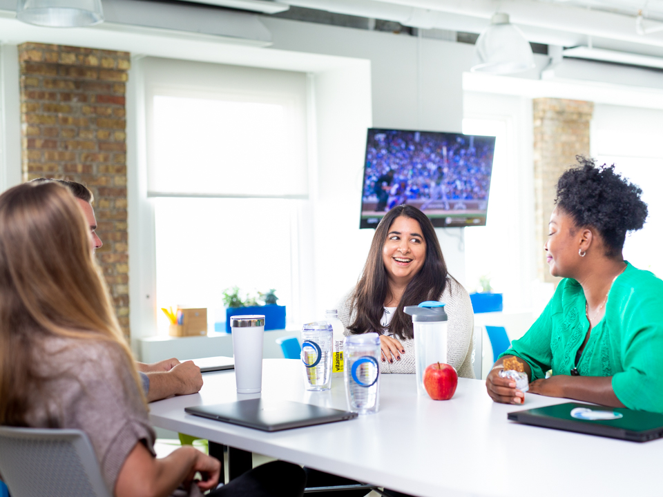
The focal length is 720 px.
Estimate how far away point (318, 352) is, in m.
1.988
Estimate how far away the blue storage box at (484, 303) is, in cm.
590.2
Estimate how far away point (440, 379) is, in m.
1.849
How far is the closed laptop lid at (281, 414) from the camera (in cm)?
162.6
